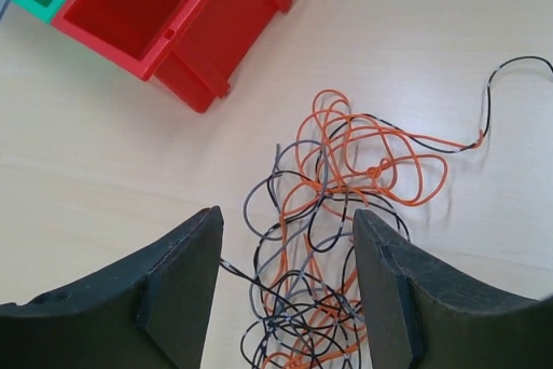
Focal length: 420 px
Query: Tell me whether the red plastic bin @ (144, 13) sits left of the fingers.
Result: yes
Query: How far ahead, along the approach direction, is the red plastic bin @ (144, 13) from the gripper fingers, in centimeters?
Result: about 24.9 cm
